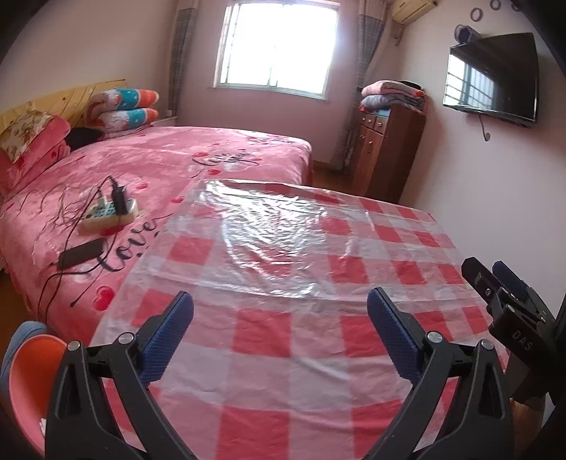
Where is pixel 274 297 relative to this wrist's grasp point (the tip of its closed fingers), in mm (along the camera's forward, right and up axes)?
(113, -6, -42)

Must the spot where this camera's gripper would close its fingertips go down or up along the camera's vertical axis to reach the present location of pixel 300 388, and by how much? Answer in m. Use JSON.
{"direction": "down", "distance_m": 0.106}

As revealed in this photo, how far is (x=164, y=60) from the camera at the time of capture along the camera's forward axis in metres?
1.928

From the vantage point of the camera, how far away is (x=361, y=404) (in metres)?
0.142

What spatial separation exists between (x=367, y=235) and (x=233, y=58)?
112.76 inches

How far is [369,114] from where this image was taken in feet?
5.569

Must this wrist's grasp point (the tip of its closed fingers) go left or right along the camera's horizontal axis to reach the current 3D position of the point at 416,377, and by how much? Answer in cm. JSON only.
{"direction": "right", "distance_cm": 4.8}

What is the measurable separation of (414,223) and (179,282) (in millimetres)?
504

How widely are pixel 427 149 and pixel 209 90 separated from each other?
2519mm

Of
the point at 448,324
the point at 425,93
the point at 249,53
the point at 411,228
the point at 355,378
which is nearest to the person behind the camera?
the point at 355,378

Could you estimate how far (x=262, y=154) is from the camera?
1.020 meters

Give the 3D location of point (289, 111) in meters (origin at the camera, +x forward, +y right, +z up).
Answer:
(2.307, 0.117, 1.422)

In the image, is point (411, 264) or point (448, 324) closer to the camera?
point (448, 324)

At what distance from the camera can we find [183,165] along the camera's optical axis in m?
0.806

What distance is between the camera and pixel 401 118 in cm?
121.9

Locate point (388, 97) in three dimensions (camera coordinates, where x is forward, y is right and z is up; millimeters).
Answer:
(1182, 768, 943)

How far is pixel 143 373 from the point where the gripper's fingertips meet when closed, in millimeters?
92

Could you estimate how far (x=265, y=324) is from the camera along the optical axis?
0.212m

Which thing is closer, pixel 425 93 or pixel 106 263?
pixel 106 263

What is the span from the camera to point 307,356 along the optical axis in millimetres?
185

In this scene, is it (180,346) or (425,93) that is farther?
(425,93)

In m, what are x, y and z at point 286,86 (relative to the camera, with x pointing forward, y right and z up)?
(2.212, 0.081, 1.759)

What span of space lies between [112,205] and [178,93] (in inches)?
103.07

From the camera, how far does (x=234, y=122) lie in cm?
244.7

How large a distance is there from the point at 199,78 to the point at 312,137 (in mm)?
1685

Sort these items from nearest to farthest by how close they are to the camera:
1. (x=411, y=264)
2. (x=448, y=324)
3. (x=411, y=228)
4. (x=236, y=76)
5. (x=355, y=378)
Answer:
(x=355, y=378), (x=448, y=324), (x=411, y=264), (x=411, y=228), (x=236, y=76)

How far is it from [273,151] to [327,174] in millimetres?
1452
